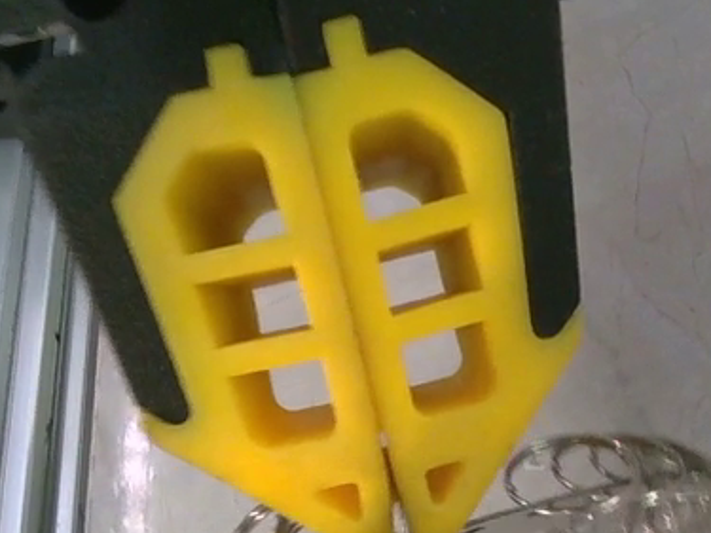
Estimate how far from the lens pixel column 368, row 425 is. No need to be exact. 9 centimetres
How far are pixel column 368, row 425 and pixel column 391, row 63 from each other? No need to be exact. 4 centimetres
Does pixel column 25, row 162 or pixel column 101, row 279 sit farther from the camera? pixel column 25, row 162
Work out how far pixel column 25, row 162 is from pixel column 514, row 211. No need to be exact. 30 centimetres
